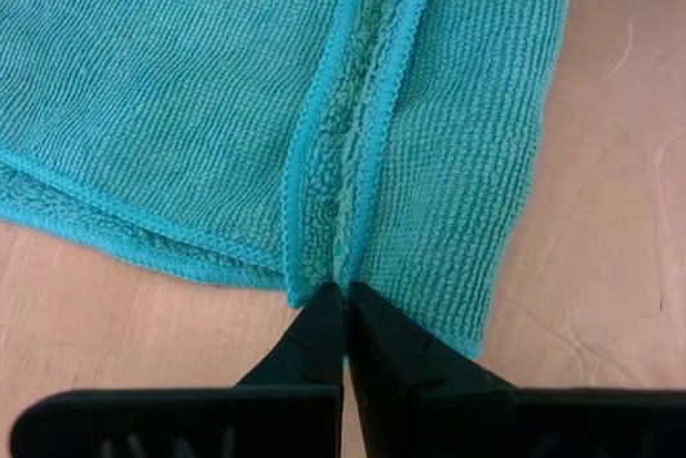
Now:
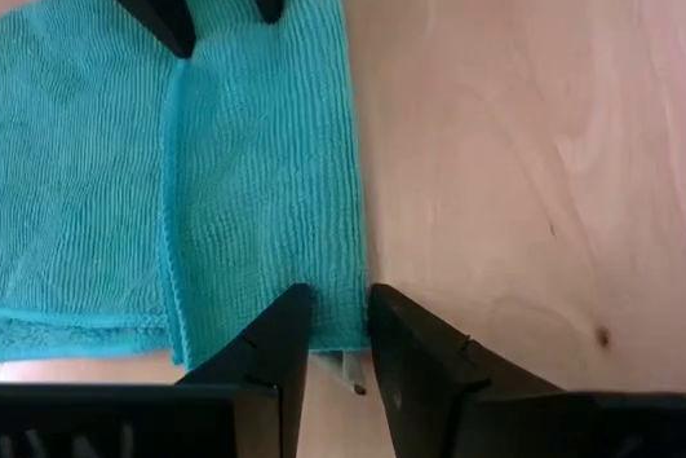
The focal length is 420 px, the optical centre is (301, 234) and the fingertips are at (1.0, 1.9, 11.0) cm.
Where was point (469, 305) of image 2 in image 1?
[557, 340]
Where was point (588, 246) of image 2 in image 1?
out of view
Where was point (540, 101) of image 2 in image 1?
out of view
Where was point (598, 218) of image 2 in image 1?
out of view
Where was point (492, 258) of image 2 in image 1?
[596, 307]
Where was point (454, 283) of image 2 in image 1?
[550, 315]
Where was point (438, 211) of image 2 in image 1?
[559, 243]
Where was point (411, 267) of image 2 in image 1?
[515, 284]
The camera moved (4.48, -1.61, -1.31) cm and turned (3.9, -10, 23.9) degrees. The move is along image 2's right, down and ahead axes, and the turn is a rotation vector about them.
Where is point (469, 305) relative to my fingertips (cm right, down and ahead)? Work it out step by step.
In image 1: (557, 340)
Lens distortion: small
With the camera's turn undone = (557, 340) rotated by (-3.9, 10, -23.9) degrees = (705, 239)
Parallax in x = 705 - 469 = 236 px
Pixels from centre = 705 - 301 = 404 px
Depth = (focal length * move right - pixels from centre * move ahead) / parallax = (420 * 4.48 - 404 * (-1.31)) / 236 = (1881.6 - (-529.24)) / 236 = 2410.84 / 236 = 10.2 cm
Right of the camera = (x - centre x) * depth / focal length = (469 - 301) * 10.2 / 420 = 4.1 cm
Down from the camera = (y - centre y) * depth / focal length = (305 - 234) * 10.2 / 420 = 1.7 cm
From the fingertips = (right, down, depth) - fingertips = (4.1, 1.7, 10.2) - (1.0, 1.9, 11.0) = (3.1, -0.2, -0.8) cm
Is that point where the fingertips would close? maybe
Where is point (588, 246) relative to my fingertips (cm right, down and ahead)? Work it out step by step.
In image 1: out of view, so can't triangulate
Estimated depth ≈ 9.3 cm
Right of the camera = (x - centre x) * depth / focal length = (588 - 301) * 9.3 / 420 = 6.4 cm
Down from the camera = (y - centre y) * depth / focal length = (246 - 234) * 9.3 / 420 = 0.3 cm
From the fingertips = (right, down, depth) - fingertips = (6.4, 0.3, 9.3) - (1.0, 1.9, 11.0) = (5.4, -1.6, -1.7) cm
Is that point where the fingertips would close? no
